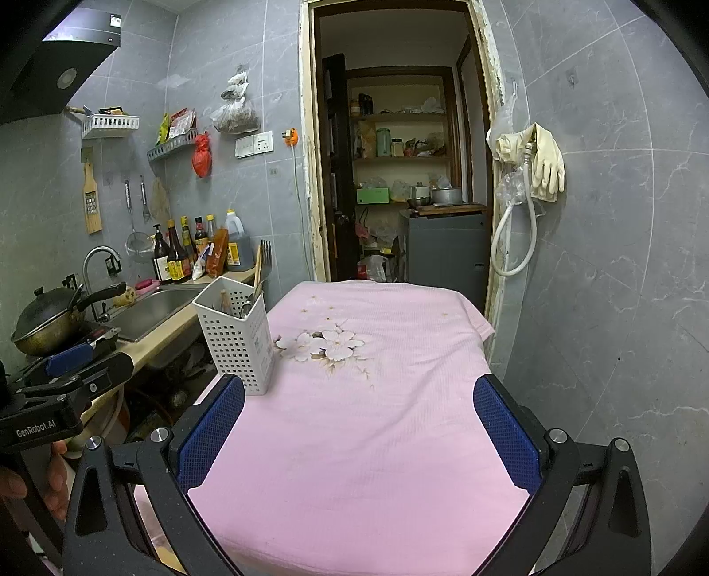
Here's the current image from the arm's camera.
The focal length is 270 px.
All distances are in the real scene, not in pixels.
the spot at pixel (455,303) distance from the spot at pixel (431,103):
193.8 centimeters
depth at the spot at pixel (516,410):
7.5 centimeters
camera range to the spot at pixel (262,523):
19.9 centimeters
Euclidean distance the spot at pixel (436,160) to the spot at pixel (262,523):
240.4 centimeters
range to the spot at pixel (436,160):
200.1 centimeters
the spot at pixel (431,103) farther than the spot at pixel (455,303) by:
106.2 centimeters
